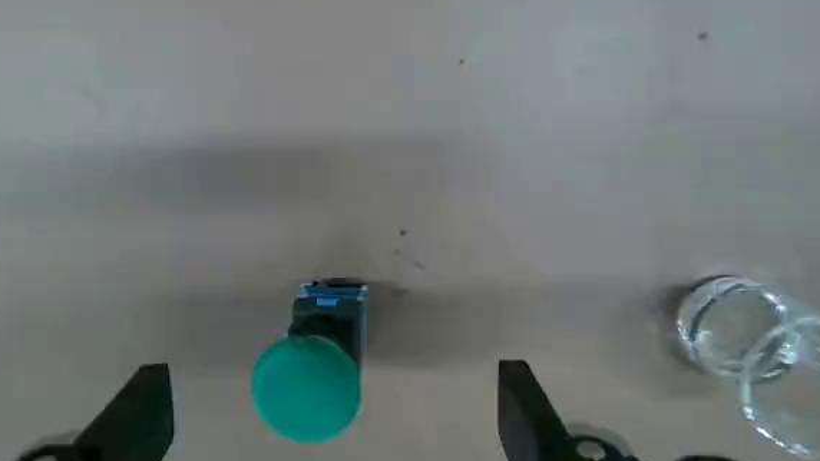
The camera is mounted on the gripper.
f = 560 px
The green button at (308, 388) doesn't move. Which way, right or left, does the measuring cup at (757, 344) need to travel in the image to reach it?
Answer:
left
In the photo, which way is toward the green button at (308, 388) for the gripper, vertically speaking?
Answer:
down
